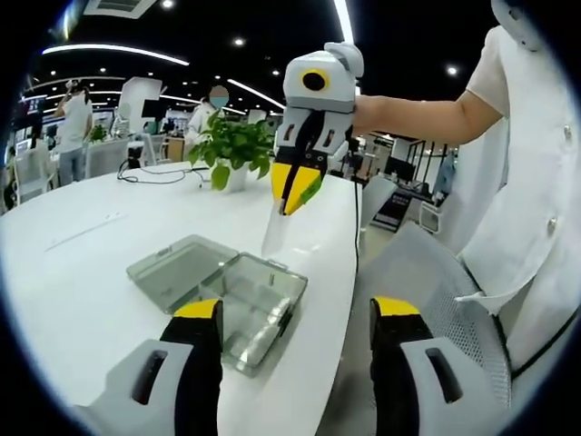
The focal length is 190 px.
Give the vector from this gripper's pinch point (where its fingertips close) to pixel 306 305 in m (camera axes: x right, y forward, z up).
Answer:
(0.015, 0.159, -0.078)

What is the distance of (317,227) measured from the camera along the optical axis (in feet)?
1.861

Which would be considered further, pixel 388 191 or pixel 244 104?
pixel 244 104

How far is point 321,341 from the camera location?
0.705 feet

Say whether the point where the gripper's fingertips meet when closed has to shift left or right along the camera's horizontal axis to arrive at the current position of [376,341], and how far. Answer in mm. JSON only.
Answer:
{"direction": "right", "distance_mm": 37}

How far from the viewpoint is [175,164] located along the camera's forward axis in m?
1.012

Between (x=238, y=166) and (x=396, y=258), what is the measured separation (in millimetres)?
587

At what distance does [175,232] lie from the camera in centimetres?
36.9

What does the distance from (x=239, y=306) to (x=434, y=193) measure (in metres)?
3.097

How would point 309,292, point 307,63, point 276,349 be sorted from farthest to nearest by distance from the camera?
point 309,292, point 276,349, point 307,63

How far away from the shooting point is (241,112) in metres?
5.059

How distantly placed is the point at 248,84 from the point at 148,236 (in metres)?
5.296

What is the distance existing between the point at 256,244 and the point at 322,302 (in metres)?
0.194

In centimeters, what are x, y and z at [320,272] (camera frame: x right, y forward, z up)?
(5.0, 36.2, -10.9)

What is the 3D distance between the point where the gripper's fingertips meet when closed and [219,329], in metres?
0.054

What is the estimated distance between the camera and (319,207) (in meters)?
0.761

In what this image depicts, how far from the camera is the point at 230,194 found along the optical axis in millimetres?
677

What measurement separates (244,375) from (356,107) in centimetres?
33.5

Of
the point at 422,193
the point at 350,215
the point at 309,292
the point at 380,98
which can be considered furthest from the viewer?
the point at 422,193

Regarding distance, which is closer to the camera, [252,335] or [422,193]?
[252,335]

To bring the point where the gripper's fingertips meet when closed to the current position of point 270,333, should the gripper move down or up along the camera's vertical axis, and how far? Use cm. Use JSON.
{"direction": "down", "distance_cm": 6.0}

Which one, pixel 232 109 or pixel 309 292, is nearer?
pixel 309 292

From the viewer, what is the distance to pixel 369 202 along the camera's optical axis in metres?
1.241

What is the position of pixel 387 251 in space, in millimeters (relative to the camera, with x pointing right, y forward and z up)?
(180, 338, -66)

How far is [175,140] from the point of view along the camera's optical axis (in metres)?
3.642

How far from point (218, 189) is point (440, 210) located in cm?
263.3

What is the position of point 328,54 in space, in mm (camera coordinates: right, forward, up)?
(35, 144, 169)
